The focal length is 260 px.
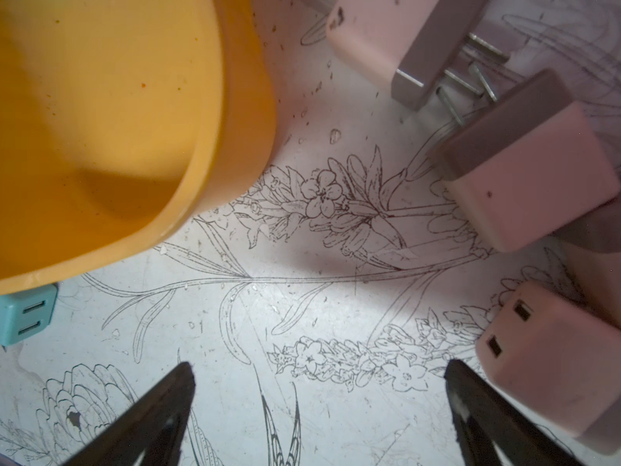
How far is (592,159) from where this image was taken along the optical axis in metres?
0.079

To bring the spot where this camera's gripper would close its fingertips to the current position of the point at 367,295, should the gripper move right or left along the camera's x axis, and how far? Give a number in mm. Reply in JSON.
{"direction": "right", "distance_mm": 25}

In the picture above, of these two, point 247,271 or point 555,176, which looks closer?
point 555,176

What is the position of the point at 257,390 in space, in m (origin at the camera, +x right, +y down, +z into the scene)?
(-0.032, 0.090, 0.164)

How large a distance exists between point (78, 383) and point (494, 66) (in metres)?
0.324

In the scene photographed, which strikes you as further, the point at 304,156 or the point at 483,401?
the point at 304,156

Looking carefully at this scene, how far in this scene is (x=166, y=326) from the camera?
6.91 inches

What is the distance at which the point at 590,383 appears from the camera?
89mm

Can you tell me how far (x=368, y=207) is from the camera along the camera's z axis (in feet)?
0.413

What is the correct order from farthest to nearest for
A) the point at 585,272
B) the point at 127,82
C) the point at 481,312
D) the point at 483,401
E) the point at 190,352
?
the point at 190,352 → the point at 127,82 → the point at 481,312 → the point at 585,272 → the point at 483,401

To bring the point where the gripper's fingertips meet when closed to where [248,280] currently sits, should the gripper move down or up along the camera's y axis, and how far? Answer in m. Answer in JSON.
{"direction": "up", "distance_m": 0.024}

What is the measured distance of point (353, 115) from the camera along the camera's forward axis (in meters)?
0.120

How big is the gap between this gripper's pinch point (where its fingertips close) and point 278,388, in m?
0.077

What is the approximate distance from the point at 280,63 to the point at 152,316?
0.164m

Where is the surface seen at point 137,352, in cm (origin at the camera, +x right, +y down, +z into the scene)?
(-11.9, 7.7, 18.7)

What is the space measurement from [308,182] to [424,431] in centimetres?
13.7

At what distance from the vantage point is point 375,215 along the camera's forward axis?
0.126m

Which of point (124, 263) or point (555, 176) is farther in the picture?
point (124, 263)

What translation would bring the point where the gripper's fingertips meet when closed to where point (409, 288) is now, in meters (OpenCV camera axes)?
(0.044, -0.024, 0.031)

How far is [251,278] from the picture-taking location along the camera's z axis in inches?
5.95

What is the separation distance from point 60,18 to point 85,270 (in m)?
0.155

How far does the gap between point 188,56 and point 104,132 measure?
0.070 meters

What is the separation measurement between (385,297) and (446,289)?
1.12 inches

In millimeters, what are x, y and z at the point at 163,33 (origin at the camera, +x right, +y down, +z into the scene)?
(-76, -96, 137)

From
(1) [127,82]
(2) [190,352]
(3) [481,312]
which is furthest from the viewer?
(2) [190,352]

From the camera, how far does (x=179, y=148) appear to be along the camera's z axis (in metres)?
0.146

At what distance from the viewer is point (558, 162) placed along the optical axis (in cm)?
8.1
